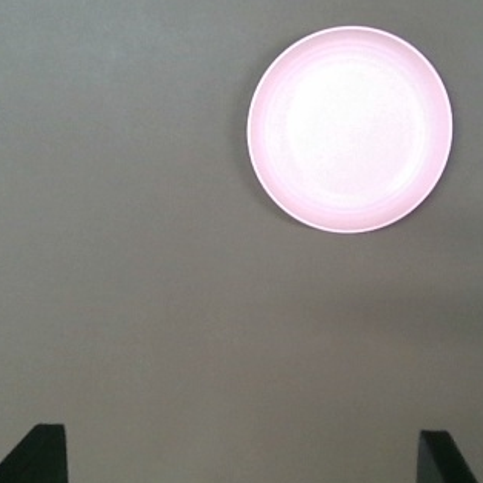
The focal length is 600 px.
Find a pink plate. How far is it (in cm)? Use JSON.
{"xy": [351, 129], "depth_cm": 59.4}
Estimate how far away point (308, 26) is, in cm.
58.2
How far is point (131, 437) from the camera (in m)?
0.679
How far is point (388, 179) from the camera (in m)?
0.601
